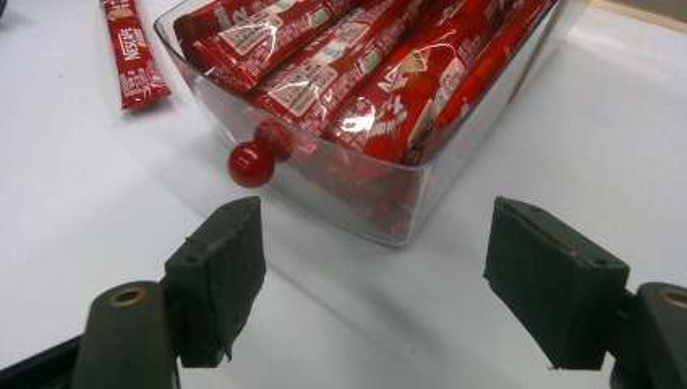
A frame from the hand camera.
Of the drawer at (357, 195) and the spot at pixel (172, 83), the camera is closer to the drawer at (357, 195).
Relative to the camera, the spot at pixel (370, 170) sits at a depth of ten centimetres.
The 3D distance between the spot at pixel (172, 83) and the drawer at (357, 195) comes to sixteen centimetres.
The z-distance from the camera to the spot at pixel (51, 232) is fourteen centimetres.
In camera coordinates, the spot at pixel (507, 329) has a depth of thirteen centimetres.
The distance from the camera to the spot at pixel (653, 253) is sixteen centimetres.
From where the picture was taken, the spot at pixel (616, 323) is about seven centimetres away.
